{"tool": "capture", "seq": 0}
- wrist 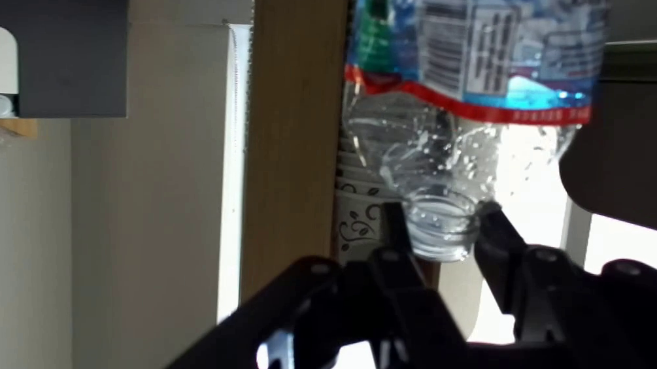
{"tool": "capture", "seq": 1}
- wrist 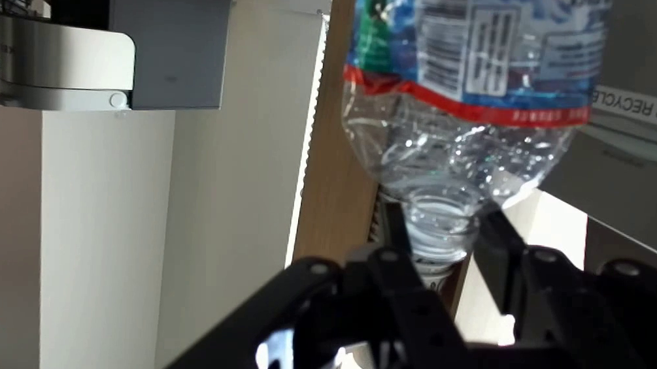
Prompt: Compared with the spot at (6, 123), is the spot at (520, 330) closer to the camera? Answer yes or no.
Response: Yes

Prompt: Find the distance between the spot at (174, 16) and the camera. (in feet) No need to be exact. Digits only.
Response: 3

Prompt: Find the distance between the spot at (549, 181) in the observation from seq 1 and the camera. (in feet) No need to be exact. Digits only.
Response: 1

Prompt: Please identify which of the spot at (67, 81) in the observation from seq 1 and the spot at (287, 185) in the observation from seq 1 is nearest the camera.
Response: spot at (67, 81) in the observation from seq 1

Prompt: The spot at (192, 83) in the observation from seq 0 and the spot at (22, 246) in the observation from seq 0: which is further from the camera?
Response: spot at (22, 246) in the observation from seq 0

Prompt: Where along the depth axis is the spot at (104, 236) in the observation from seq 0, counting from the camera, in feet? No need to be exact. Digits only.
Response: 6

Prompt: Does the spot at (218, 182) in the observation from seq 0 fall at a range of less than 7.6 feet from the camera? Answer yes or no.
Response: Yes

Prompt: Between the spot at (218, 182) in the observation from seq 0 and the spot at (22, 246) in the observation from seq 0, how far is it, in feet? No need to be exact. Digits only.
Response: 3

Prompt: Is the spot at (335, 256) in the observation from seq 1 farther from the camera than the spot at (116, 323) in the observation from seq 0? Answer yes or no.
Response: No

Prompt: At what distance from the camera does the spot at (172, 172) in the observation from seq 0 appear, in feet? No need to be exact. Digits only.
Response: 5

